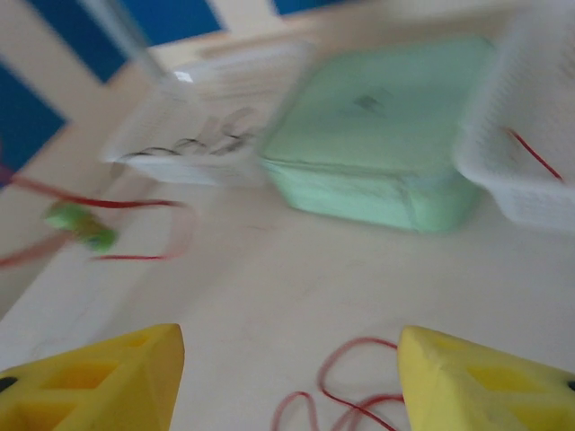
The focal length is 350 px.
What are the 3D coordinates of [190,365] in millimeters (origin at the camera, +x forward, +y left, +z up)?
(411, 112, -176)

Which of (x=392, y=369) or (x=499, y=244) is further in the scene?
(x=499, y=244)

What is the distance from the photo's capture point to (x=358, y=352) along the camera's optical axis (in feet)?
1.122

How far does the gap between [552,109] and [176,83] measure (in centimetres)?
63.0

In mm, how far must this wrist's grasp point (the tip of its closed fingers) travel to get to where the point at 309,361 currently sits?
287

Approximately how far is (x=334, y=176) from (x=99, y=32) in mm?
692

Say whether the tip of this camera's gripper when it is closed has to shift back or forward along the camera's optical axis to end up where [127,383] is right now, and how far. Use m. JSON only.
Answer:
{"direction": "back", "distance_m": 0.029}

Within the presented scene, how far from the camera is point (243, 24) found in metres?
0.644

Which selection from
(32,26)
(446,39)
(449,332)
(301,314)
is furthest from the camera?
(32,26)

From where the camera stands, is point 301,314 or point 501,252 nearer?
point 501,252

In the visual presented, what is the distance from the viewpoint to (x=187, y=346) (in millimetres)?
430

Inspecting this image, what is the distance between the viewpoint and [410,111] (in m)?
0.382

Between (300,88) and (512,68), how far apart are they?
258mm

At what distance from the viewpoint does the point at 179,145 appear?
723mm

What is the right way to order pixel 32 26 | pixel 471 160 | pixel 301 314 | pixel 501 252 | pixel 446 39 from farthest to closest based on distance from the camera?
pixel 32 26 > pixel 446 39 > pixel 301 314 > pixel 501 252 > pixel 471 160

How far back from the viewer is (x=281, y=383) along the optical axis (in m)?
0.354

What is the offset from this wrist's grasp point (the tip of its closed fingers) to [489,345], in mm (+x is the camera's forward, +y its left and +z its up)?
(206, -173, -78)

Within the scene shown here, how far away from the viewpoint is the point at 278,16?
0.596m

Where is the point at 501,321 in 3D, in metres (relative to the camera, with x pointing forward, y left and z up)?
(0.306, -0.189, -0.093)

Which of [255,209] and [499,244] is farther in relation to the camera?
[255,209]

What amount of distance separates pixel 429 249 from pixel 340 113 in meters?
0.190

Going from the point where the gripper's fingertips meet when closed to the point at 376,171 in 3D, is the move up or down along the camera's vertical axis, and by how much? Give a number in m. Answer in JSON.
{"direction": "up", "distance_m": 0.077}

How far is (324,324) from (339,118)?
239 millimetres

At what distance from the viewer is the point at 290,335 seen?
0.382 meters

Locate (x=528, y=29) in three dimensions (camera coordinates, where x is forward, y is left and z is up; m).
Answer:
(0.372, -0.259, 0.199)

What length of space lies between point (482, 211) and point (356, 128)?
6.37 inches

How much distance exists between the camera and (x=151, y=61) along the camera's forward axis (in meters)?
0.841
